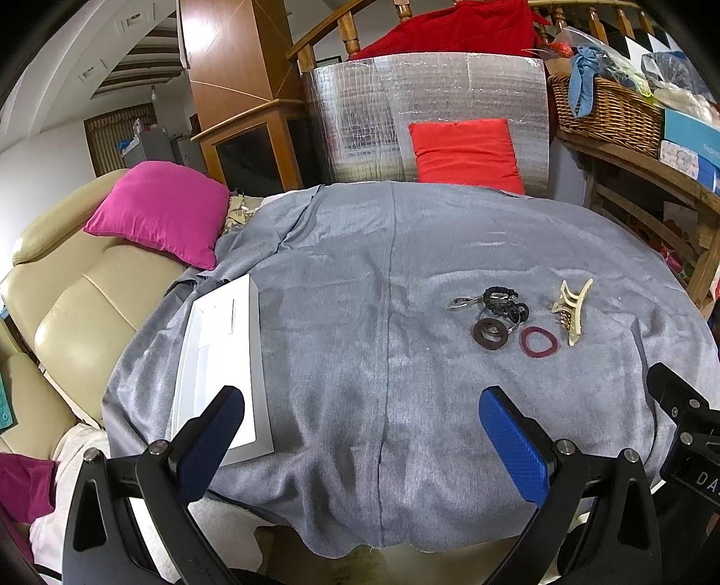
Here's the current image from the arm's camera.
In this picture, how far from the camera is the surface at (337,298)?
Approx. 46.5 cm
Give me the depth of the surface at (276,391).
Approx. 33.7 cm
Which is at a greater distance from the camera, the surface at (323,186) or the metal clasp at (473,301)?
The surface at (323,186)
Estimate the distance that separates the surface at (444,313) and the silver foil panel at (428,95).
Approx. 97.5 cm
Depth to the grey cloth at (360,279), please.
Approx. 49.3 cm
